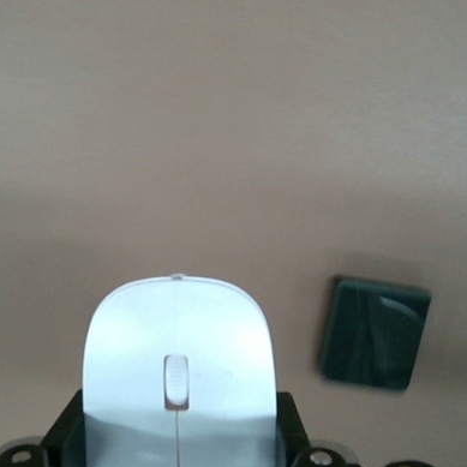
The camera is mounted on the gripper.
<question>Moving sideways, through which edge could the phone leave the frame only after the longer trip: left or right?
A. right B. left</question>
<answer>B. left</answer>
<question>To widen the gap between the phone and the white mouse by nudging only the white mouse, which side of the white mouse do you touch, left or right, in the camera's view?
A. left B. right</question>
<answer>B. right</answer>
<question>Under the convention that brightness falls off with distance from the lens in a depth image, which object shows up more dimly, the phone or the white mouse?
A. the phone B. the white mouse</question>
<answer>A. the phone</answer>
